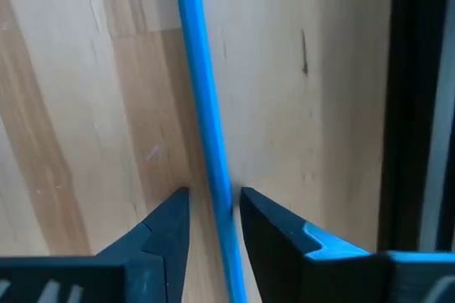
Point the gripper at the black frame rail at (419, 126): going by the camera picture, up or down?
Answer: Up.
What is the two-direction offset between the gripper axis and the long blue stick at (207, 160), in centimetres? No need to be exact.
Answer: Left 0 centimetres, then up 2 centimetres.
so is the black frame rail at (419, 126) left of the tool tip or what
Answer: No.
